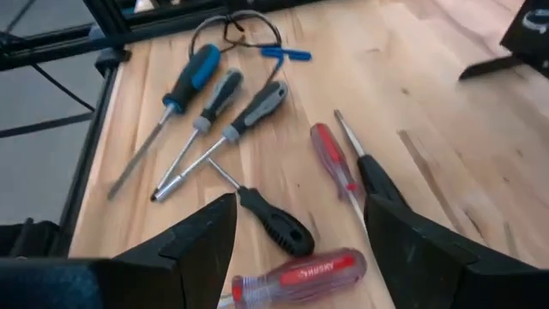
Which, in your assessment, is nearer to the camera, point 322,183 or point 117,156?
point 322,183

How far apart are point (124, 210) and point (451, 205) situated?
32.6cm

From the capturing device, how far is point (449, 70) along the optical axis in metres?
0.358

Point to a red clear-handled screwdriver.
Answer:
(300, 279)

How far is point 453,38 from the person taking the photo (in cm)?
39.6

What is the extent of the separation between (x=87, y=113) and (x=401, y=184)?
1891 mm

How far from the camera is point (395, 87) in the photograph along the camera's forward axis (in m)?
0.352

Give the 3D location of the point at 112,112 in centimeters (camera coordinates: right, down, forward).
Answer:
(-23.3, -6.3, 39.4)

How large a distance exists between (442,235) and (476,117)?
30.6cm

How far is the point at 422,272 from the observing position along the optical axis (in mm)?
71

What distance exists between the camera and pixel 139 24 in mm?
509

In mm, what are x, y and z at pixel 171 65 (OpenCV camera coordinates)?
(-168, -145, 443)

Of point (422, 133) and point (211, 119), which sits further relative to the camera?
point (211, 119)

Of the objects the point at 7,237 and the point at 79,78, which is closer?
the point at 7,237

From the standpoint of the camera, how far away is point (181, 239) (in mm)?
67

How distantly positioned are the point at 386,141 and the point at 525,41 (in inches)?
7.70

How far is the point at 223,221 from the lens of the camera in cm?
8.5

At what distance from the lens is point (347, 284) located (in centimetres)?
21.4
